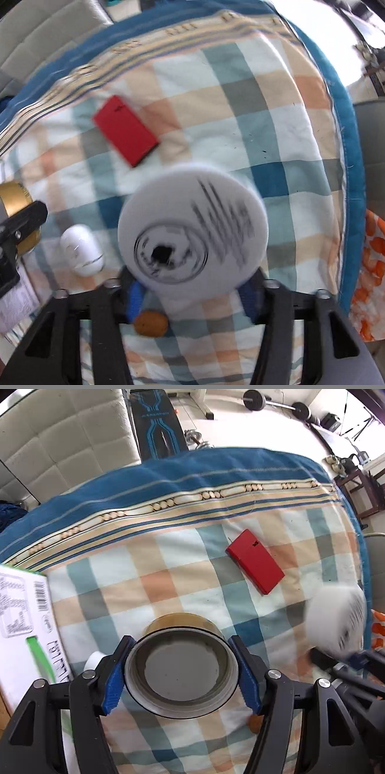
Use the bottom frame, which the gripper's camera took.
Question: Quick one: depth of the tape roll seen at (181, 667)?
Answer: 9.7 cm

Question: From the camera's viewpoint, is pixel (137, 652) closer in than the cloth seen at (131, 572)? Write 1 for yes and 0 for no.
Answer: 1

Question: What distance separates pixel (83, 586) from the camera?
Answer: 17.9 cm

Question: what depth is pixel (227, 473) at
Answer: 18.9 cm

